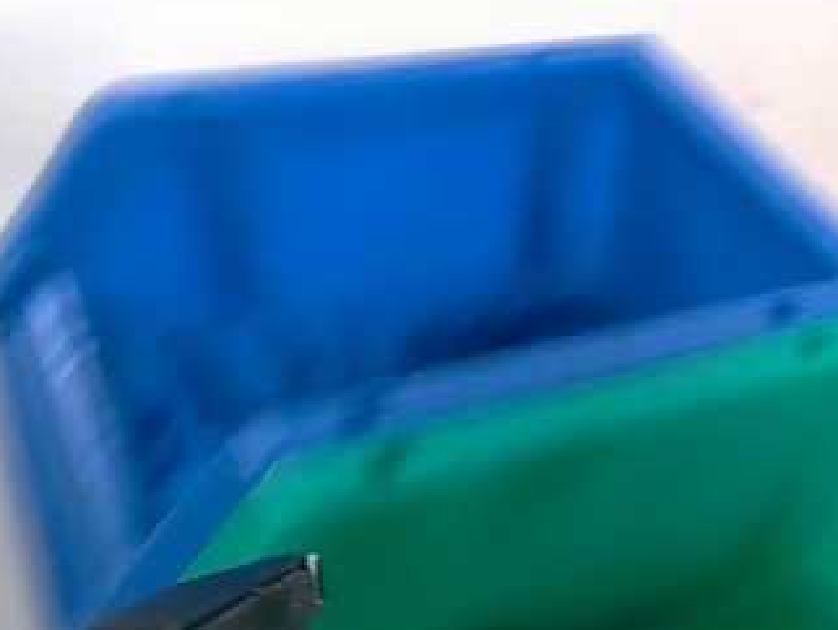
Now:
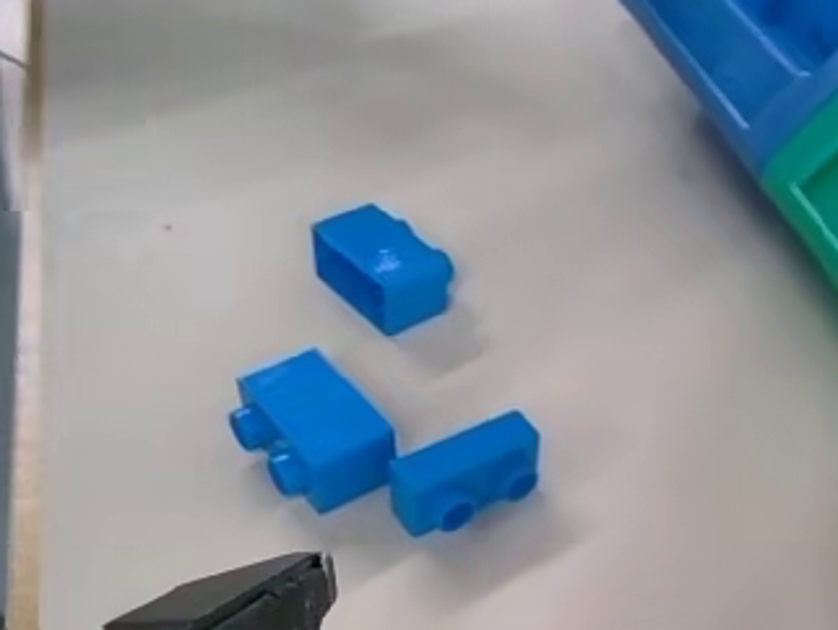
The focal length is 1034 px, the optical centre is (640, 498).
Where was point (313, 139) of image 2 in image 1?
out of view
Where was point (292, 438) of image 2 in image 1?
out of view
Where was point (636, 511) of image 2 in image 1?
out of view
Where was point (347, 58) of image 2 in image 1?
out of view
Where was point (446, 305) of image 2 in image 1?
out of view
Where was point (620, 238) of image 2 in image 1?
out of view
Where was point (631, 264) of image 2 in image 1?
out of view
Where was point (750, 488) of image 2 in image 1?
out of view
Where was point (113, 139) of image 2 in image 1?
out of view
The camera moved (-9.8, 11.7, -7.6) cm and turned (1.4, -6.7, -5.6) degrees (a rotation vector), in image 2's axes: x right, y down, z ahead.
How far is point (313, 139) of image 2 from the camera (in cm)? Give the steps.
Match in image 1: out of view, so can't triangulate
Depth ≈ 31.6 cm
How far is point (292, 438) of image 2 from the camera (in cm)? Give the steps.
Match in image 1: out of view, so can't triangulate
Depth ≈ 20.9 cm
